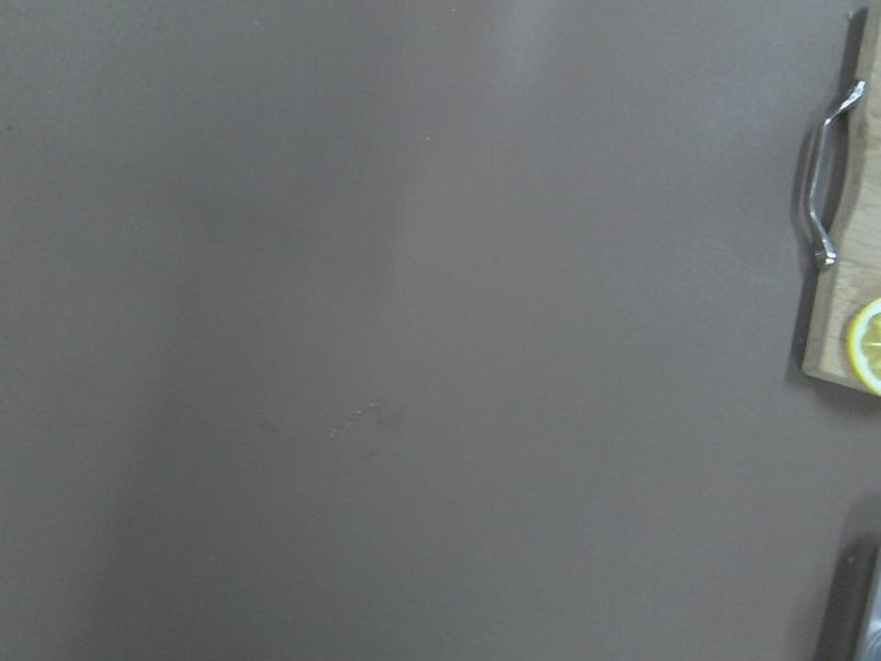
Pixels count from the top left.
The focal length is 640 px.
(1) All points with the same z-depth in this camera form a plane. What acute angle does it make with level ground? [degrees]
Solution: 9°
